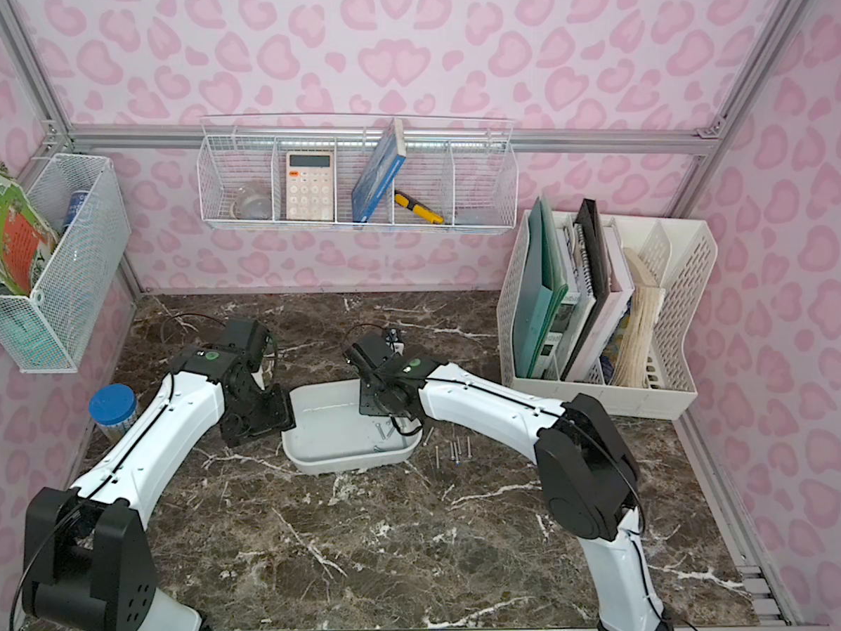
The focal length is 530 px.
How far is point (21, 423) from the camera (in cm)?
87.8
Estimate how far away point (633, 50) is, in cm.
87.7
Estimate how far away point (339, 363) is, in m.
1.101
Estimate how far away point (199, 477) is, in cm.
94.0
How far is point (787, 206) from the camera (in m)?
0.850
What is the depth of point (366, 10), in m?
0.835
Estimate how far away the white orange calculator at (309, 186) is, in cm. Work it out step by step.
Actual size: about 12.5 cm
Endpoints: (309, 151), (309, 220)
Size in pixels = 220 - 151 = 69 px
Distance = focal length * actual size / size in pixels = 530 * 12.5 / 69 = 96.0 cm
